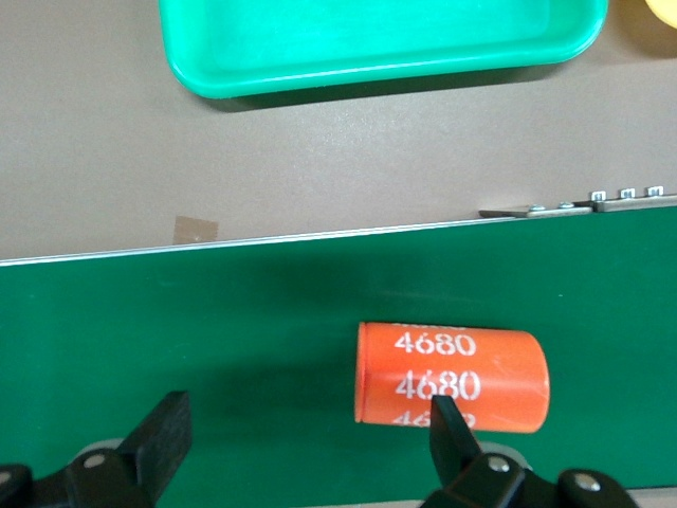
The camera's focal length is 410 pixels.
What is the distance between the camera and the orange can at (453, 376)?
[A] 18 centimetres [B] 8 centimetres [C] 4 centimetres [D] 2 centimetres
A

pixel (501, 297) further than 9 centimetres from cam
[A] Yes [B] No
A

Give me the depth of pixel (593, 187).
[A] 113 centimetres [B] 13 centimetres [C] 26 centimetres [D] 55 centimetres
C

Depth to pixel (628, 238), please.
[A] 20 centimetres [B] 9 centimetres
A

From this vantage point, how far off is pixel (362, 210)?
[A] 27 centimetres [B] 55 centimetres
A

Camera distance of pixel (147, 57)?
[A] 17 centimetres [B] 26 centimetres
B

